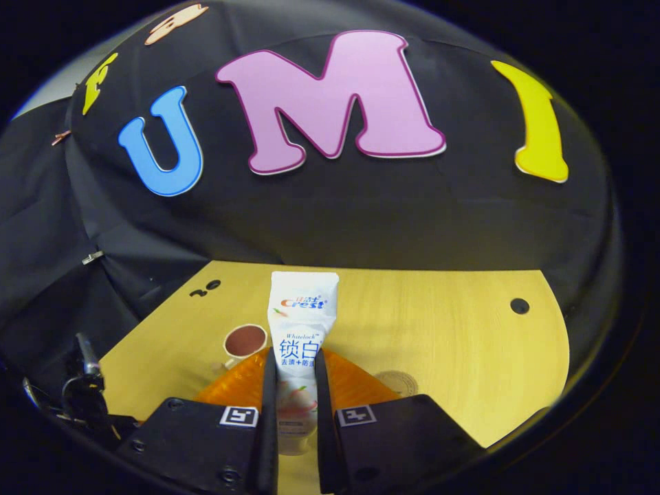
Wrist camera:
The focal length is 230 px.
As far as I can tell, the white toothpaste tube at x=300, y=330 is 5.1 in from the camera.
As far as I can tell, the cup at x=245, y=341 is 12.4 in from the camera.
As far as I can tell, the desktop at x=457, y=344 is 12.8 in from the camera.
As far as I can tell, the coaster at x=399, y=382 is 11.2 in from the camera.
As far as I can tell, the spot at pixel x=337, y=172 is 15.1 in from the camera.
As far as I can tell, the spot at pixel x=270, y=249 is 23.7 in from the camera.
The spot at pixel x=360, y=391 appears at a camera distance of 3.3 in.
In camera coordinates, the spot at pixel x=366, y=355 has a depth of 13.8 in.
